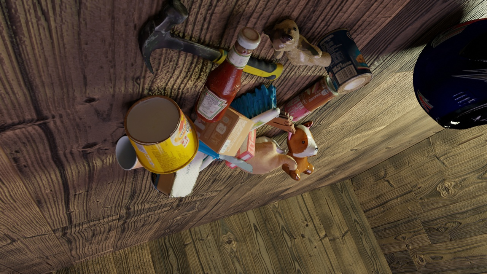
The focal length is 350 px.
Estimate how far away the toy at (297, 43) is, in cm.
63.2
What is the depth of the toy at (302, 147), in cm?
118.9
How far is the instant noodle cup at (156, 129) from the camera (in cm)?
69.2
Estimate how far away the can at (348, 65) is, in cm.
70.2
